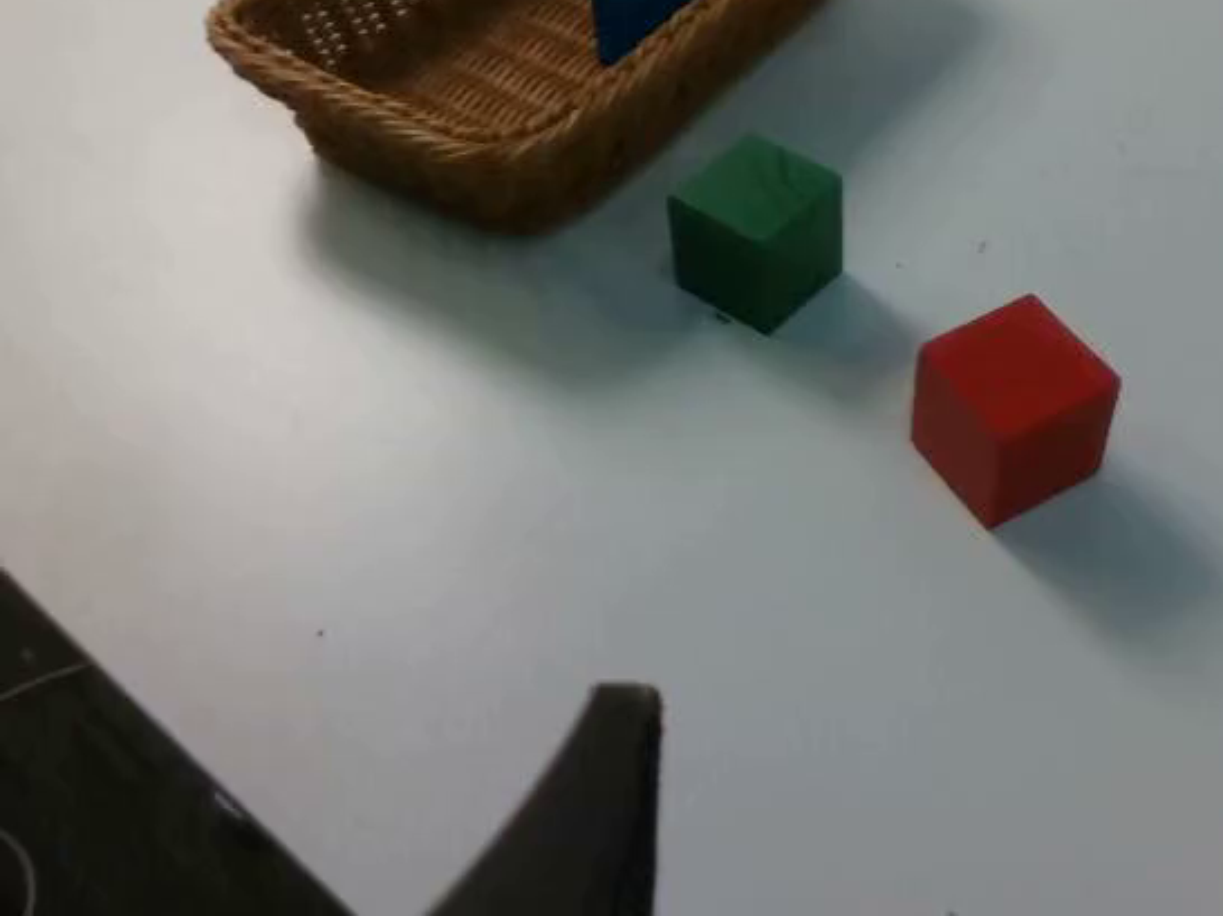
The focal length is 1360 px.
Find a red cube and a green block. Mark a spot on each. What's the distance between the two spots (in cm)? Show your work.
Red cube: pixel (1013, 413), depth ≈ 44.1 cm
Green block: pixel (753, 222), depth ≈ 51.0 cm
Difference in the image plane ≈ 10.9 cm
Depth difference = 51.0 − 44.1 = 6.9 cm
Distance = √(difference in the image plane² + depth difference²) = √(10.9² + 6.9²) = 12.9 cm
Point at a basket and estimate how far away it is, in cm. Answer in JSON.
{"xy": [419, 36], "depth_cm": 67.1}
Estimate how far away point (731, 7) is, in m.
0.58
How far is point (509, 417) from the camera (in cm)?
52.2
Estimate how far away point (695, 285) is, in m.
0.55
